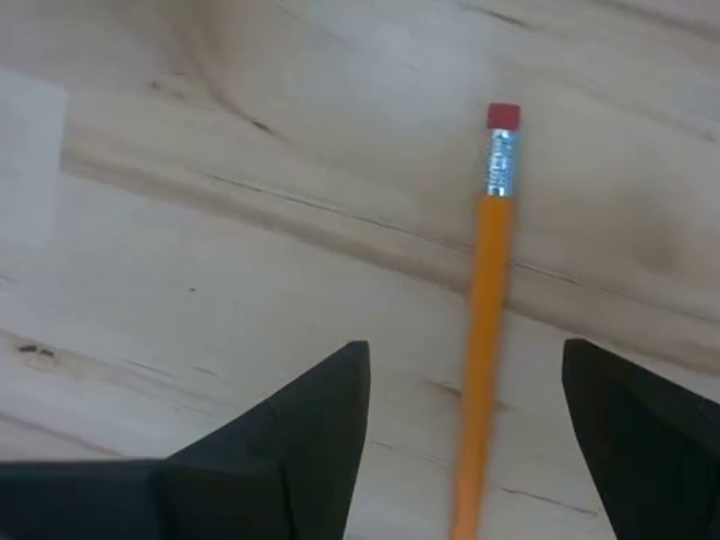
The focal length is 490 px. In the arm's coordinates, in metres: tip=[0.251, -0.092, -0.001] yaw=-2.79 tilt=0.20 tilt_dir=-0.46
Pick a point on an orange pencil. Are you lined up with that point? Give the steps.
Orange pencil: at (486, 299)
Going straight down, the gripper lands at: (468, 336)
Error right in the picture ≈ 0.004 m
Error up in the picture ≈ 0.010 m
Picture right, in the arm's axes = (cos(yaw), sin(yaw)) = (cos(-2.79), sin(-2.79)) = (-0.939, -0.344)
Picture up, in the arm's axes = (-sin(yaw), cos(yaw)) = (0.344, -0.939)
Move = error right × picture right + error up × picture up = 0.004 × (-0.939, -0.344) + 0.010 × (0.344, -0.939) = (0.000, -0.011) m
Target = tip + move = (0.251, -0.092) + (0.000, -0.011) = (0.251, -0.103) m
Distance to move = √(0.000² + (-0.011)²) = 0.011 m
Lined up (within 0.02 m)? 0.011 < 0.02, so yes
